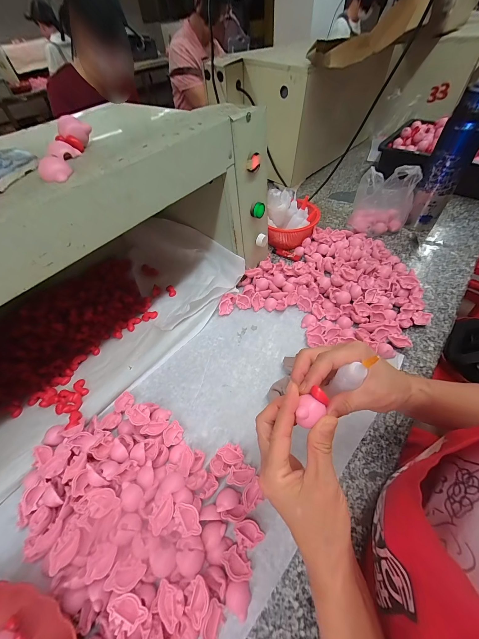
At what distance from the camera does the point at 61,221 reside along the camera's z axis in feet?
0.793

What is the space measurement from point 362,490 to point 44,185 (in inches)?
19.70

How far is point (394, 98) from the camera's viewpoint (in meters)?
0.924

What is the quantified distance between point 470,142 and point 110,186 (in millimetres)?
678

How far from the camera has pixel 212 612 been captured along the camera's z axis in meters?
0.239

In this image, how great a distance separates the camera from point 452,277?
1.737ft

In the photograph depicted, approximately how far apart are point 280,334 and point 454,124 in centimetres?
55.4

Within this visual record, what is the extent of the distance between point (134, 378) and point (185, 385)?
89 mm

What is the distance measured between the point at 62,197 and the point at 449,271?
71.0 centimetres

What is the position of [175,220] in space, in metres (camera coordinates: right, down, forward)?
(-0.142, -0.219, 0.551)

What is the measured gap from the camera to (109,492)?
11.62 inches

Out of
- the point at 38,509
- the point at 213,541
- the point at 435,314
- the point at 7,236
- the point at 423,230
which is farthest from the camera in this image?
the point at 423,230

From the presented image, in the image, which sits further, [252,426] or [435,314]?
[435,314]

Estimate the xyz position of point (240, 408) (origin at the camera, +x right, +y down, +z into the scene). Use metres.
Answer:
(0.002, 0.143, 0.385)

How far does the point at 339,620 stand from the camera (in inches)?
6.47

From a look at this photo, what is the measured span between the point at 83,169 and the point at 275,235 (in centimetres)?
42.8

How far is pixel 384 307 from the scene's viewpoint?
471mm

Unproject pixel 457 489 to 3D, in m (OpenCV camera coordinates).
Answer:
(0.173, 0.135, 0.186)

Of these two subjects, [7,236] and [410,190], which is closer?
[7,236]

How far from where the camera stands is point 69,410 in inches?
14.81

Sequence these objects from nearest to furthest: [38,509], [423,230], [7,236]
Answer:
1. [7,236]
2. [38,509]
3. [423,230]

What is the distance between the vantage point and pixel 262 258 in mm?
606

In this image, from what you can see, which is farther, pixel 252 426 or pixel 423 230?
pixel 423 230
